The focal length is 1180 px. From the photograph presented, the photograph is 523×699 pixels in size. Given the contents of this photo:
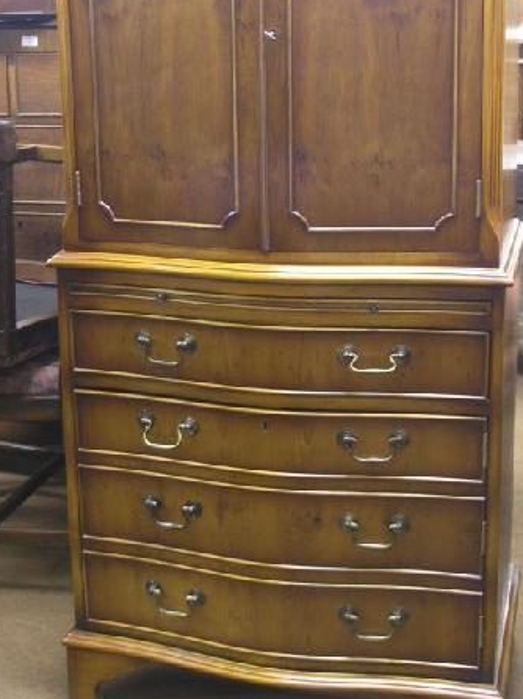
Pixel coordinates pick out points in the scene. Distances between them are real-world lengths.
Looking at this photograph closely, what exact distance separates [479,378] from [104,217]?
28.8 inches

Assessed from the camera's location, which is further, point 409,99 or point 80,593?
point 80,593

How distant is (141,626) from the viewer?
2324mm

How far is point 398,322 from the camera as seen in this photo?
2.01 m

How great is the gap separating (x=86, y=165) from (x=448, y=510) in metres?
0.89

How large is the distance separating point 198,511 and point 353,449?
0.32m

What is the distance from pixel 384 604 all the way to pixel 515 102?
3.23ft

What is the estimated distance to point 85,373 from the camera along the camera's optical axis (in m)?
2.22

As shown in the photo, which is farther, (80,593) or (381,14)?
(80,593)

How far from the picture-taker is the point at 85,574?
2.34 meters

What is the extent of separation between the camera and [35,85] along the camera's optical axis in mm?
3526

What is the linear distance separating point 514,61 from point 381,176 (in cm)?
42

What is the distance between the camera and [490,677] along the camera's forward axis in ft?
7.09

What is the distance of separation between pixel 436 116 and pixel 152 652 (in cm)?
114

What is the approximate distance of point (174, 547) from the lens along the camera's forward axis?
225 centimetres

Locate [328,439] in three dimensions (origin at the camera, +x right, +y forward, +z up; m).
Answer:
(0.12, 2.10, -0.16)

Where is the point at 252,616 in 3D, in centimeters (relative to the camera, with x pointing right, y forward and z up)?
(-2, 221, -49)

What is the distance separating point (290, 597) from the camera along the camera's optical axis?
2185 mm

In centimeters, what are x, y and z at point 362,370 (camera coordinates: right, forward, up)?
(17, 205, -4)

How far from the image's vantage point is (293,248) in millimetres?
2024
